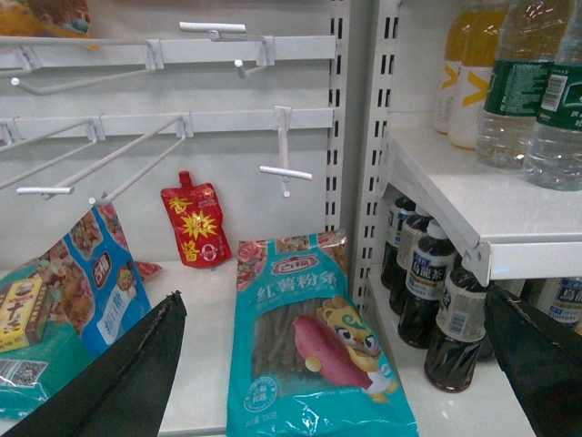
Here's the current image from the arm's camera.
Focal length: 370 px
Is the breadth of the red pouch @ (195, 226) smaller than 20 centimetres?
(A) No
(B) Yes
(B) Yes
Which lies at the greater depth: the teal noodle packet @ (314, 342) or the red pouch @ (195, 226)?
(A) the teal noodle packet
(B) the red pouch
(B) the red pouch
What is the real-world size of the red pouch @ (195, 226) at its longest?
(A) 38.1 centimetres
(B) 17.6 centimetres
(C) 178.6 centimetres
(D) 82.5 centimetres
(B) 17.6 centimetres
